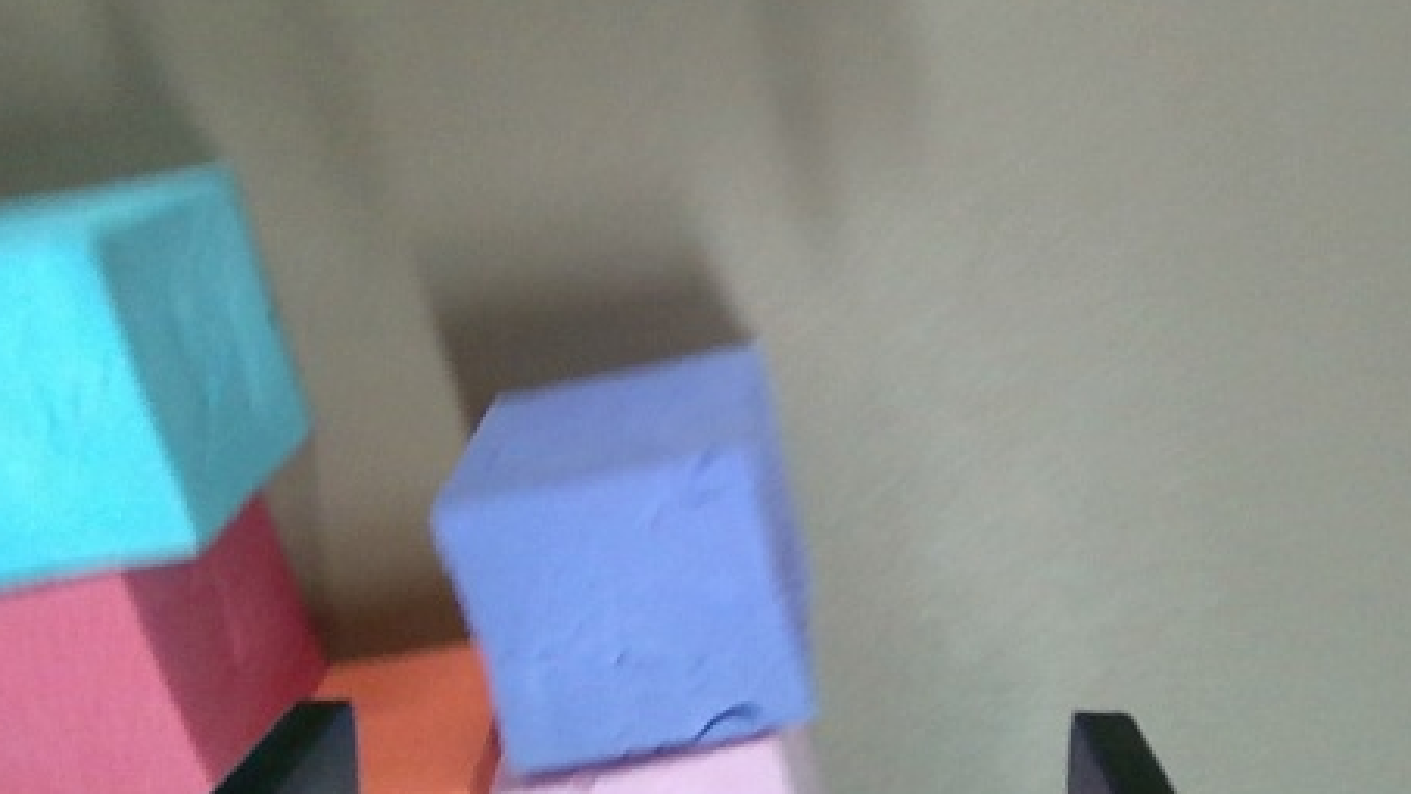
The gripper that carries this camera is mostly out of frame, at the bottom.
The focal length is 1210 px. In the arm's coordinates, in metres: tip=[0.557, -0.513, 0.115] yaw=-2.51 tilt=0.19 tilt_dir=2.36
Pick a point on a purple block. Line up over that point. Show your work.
Purple block: pixel (624, 555)
Spot straight below the gripper: (725, 554)
Gap right in the image ~ -0.019 m
Gap up in the image ~ 0.001 m
Image right, in the arm's axes = (cos(yaw), sin(yaw)) = (cos(-2.51), sin(-2.51)) = (-0.807, -0.590)
Image up, in the arm's axes = (-sin(yaw), cos(yaw)) = (0.590, -0.807)
Move = gap right * image right + gap up * image up = -0.019 * (-0.807, -0.590) + 0.001 * (0.590, -0.807) = (0.016, 0.010) m
New position = tip + move = (0.557, -0.513) + (0.016, 0.010) = (0.573, -0.503) m
Distance to move = sqrt(0.016**2 + 0.010**2) = 0.019 m
Already lined up (within 0.02 m)? 0.019 < 0.02, so yes
